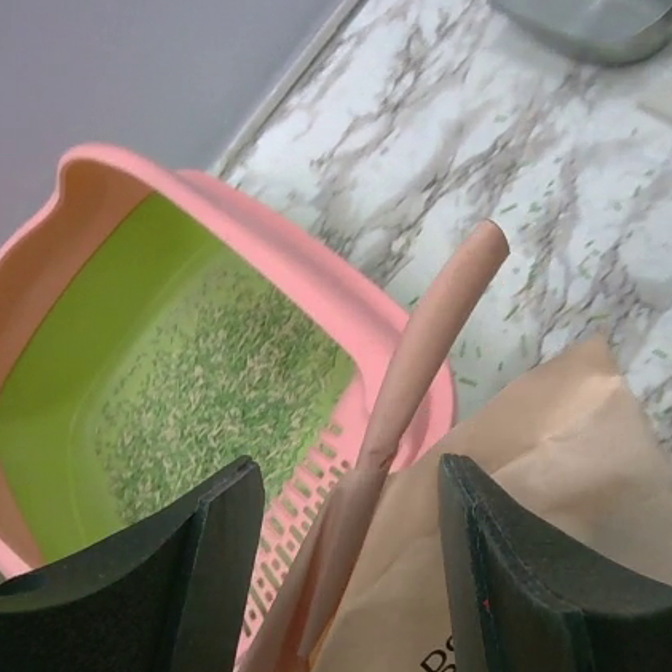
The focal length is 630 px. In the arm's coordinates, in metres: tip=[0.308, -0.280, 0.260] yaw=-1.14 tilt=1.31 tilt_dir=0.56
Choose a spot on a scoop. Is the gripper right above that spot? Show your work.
Scoop: pixel (613, 32)
Where the gripper would land: (369, 479)
Error right in the picture ≈ 0.090 m
Error up in the picture ≈ 0.349 m
Picture right, in the arm's axes = (cos(yaw), sin(yaw)) = (cos(-1.14), sin(-1.14)) = (0.418, -0.909)
Picture up, in the arm's axes = (-sin(yaw), cos(yaw)) = (0.909, 0.418)
Move = error right × picture right + error up × picture up = 0.090 × (0.418, -0.909) + 0.349 × (0.909, 0.418) = (0.355, 0.064) m
New position = tip + move = (0.308, -0.280) + (0.355, 0.064) = (0.663, -0.216) m
Length of the move = √(0.355² + 0.064²) = 0.361 m
Lined up (within 0.02 m)? 0.361 ≥ 0.02, so no
